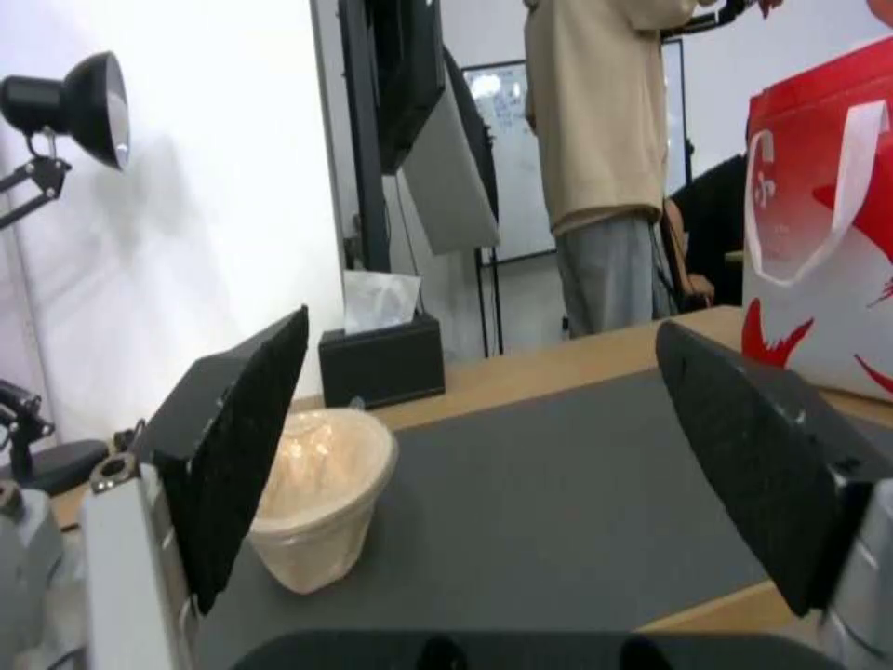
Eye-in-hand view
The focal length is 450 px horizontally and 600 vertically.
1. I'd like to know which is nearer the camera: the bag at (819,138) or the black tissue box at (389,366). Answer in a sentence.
Weighing the bag at (819,138) against the black tissue box at (389,366) for camera distance, the nearer is the bag.
